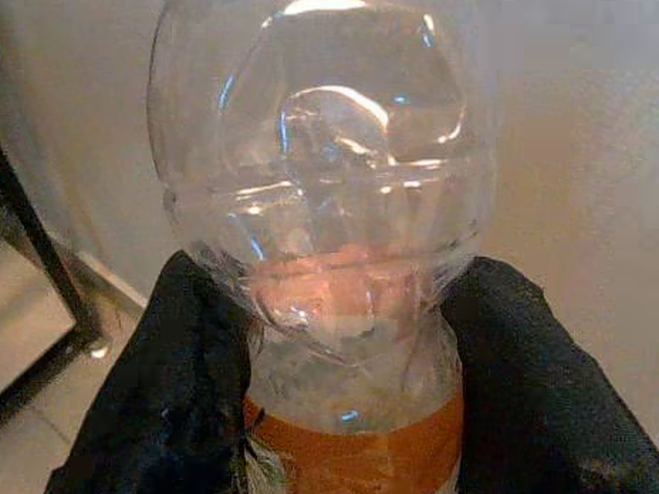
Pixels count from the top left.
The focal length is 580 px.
farther from camera (the spot at pixel [323, 430] vs the spot at pixel [7, 189]): the spot at pixel [7, 189]
the spot at pixel [66, 382] distance from lens: 82 cm
the spot at pixel [595, 88] distance to camera: 18 cm
the spot at pixel [431, 322]/the spot at pixel [70, 342] closer to camera: the spot at pixel [431, 322]
the spot at pixel [463, 317] depth estimate: 8 cm
d(the spot at pixel [431, 322], the spot at pixel [595, 88]): 14 cm
Euclidean distance the spot at pixel [66, 382] to the spot at pixel [463, 317]: 87 cm
